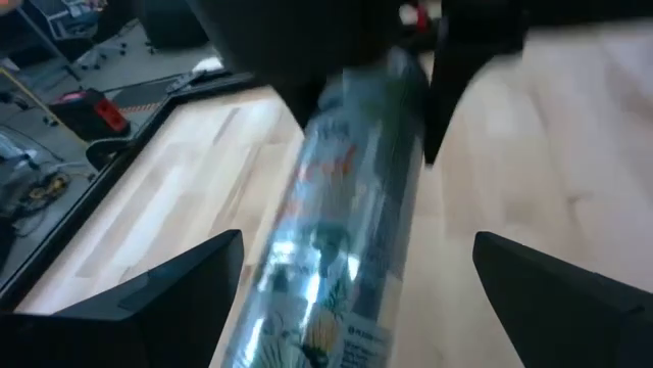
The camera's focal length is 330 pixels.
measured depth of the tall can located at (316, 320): 10.0 centimeters
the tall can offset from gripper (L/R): left 1.4 centimeters
